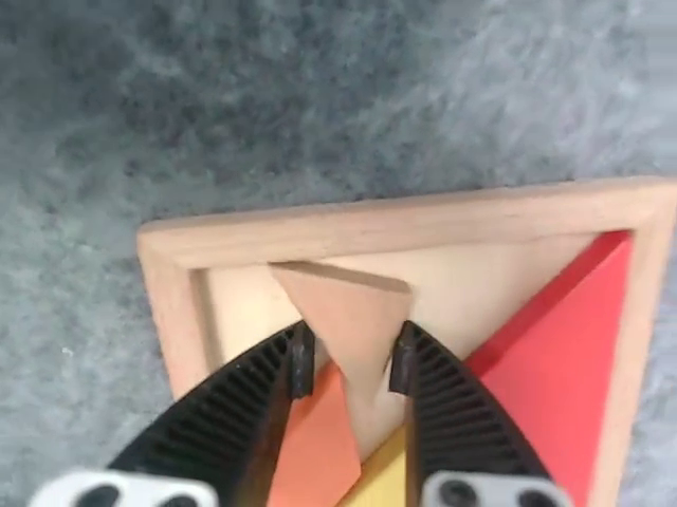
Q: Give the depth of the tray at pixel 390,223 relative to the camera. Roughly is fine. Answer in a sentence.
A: The tray at pixel 390,223 lies at roughly 10 centimetres from the camera.
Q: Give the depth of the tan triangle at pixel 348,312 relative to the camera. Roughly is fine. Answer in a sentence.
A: The tan triangle at pixel 348,312 lies at roughly 11 centimetres from the camera.
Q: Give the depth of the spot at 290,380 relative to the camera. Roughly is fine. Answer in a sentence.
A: The spot at 290,380 lies at roughly 11 centimetres from the camera.
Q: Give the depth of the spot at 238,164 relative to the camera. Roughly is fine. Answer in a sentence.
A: The spot at 238,164 lies at roughly 10 centimetres from the camera.
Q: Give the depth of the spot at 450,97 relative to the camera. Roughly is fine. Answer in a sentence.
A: The spot at 450,97 lies at roughly 10 centimetres from the camera.
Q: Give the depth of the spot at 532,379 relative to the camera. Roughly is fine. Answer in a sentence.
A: The spot at 532,379 lies at roughly 12 centimetres from the camera.
